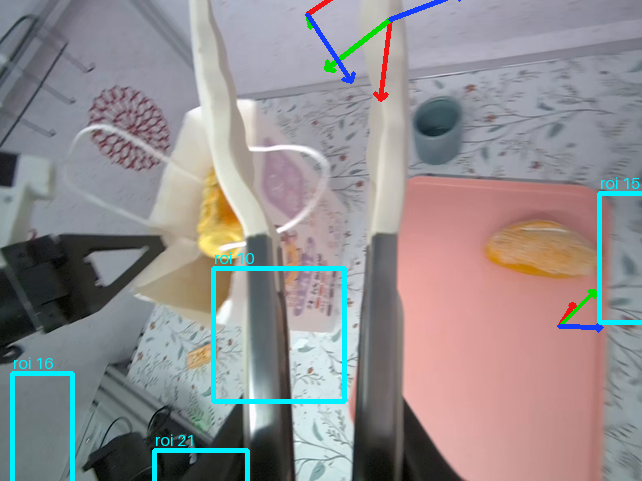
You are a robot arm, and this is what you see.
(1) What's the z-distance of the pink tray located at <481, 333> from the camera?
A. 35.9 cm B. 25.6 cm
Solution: A
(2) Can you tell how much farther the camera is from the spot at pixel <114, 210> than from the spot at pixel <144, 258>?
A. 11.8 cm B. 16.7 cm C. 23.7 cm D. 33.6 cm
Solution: D
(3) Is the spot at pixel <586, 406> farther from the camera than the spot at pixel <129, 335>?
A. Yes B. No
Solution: B
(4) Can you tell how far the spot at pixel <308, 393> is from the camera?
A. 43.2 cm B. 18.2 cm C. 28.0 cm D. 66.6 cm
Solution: A
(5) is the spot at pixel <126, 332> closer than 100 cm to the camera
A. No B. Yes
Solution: B
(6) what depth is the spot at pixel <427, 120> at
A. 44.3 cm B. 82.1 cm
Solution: A
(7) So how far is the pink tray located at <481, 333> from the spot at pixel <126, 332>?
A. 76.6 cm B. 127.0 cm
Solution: A
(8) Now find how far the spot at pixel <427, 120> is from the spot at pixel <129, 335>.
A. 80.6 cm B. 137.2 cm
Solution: A
